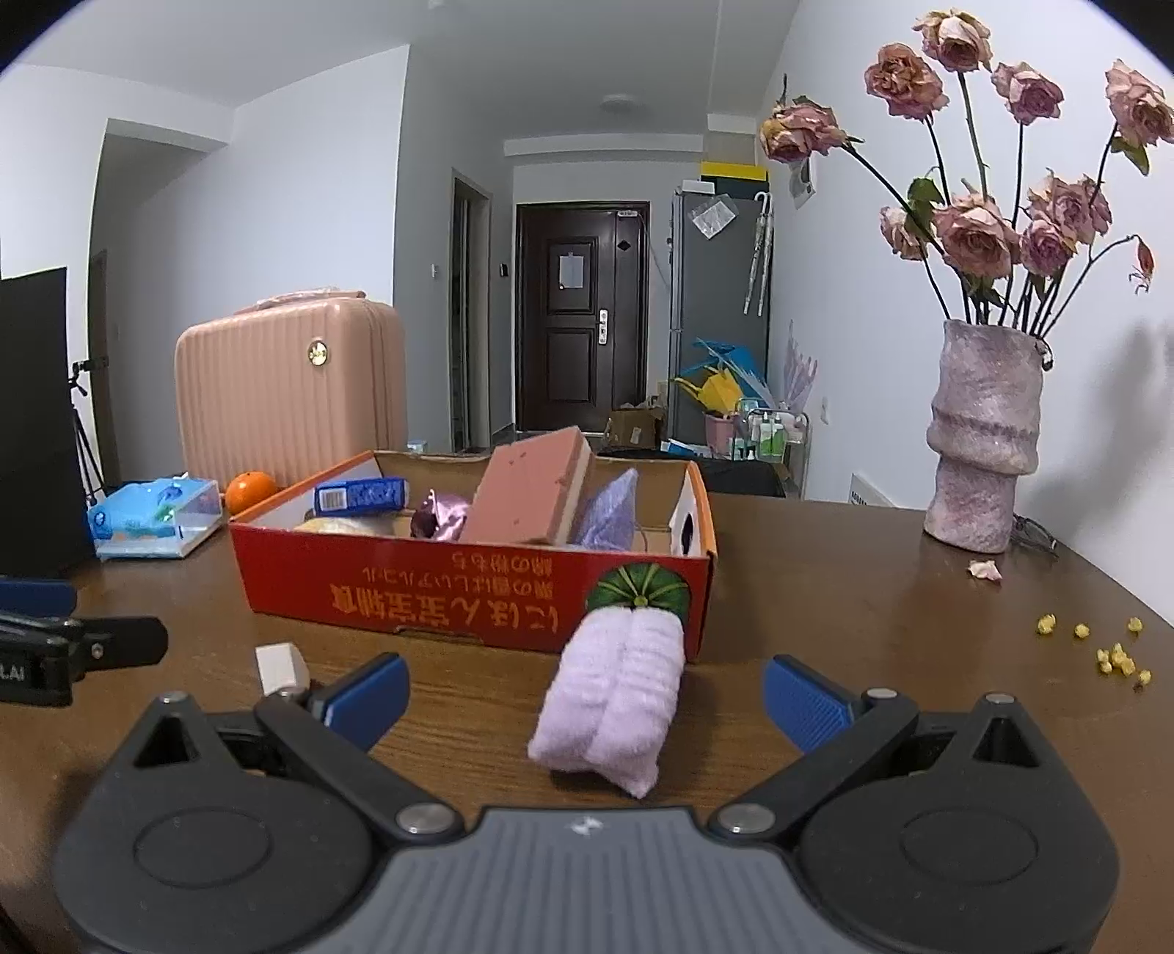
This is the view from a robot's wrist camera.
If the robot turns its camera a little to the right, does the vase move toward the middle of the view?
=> Yes.
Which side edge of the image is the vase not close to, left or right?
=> Left.
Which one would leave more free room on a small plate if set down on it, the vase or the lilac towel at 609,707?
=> The lilac towel.
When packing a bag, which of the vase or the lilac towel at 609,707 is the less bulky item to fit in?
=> The lilac towel.
